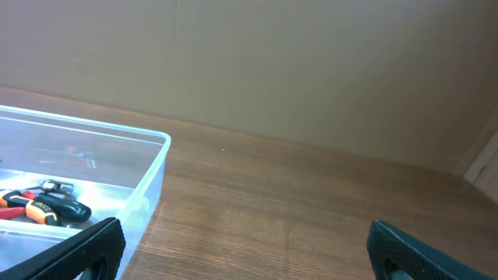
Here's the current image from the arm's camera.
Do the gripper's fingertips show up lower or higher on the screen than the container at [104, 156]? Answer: lower
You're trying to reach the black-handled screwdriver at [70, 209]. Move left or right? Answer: left
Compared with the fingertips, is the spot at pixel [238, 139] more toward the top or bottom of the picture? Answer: top
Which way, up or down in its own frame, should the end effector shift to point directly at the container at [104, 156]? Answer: down
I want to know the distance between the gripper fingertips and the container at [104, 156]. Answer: ~31.9 cm
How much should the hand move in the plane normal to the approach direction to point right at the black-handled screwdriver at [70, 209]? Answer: left: 20.6 cm; down: 12.4 cm
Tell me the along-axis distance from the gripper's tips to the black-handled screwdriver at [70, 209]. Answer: ~15.7 cm
